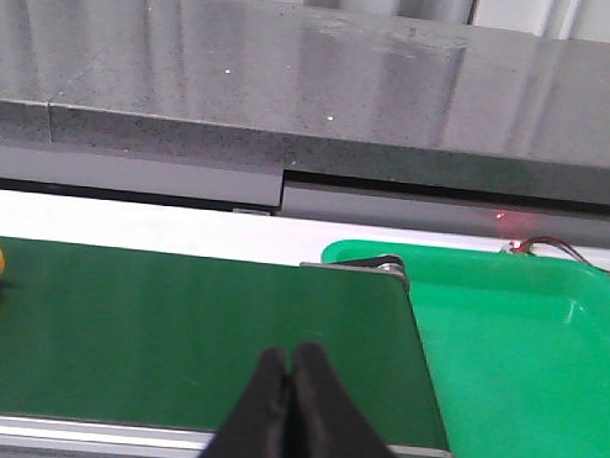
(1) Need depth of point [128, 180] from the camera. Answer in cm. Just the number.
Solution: 60.3
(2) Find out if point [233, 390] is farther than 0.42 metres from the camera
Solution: No
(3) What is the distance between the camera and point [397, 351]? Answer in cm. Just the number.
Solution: 36.5
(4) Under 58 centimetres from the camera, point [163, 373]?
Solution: Yes
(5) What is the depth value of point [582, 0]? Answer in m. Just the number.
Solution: 1.143
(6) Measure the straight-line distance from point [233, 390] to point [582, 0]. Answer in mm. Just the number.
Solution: 1110
